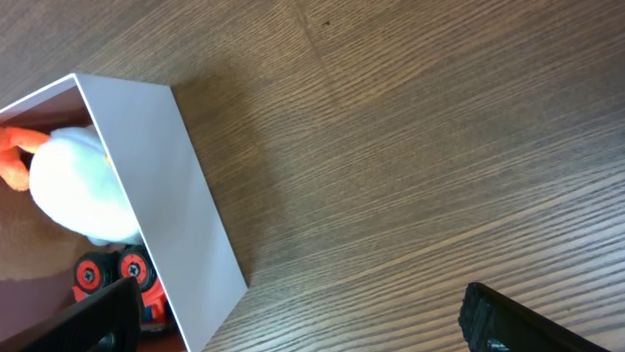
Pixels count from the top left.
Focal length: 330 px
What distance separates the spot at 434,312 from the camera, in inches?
10.4 inches.

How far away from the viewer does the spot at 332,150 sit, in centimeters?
25.8 centimeters.

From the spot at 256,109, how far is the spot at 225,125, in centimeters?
3.1 centimeters.

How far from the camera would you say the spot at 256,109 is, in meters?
0.264 meters.

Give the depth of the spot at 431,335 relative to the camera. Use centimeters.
26.7 centimeters.

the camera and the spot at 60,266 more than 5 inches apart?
Yes.

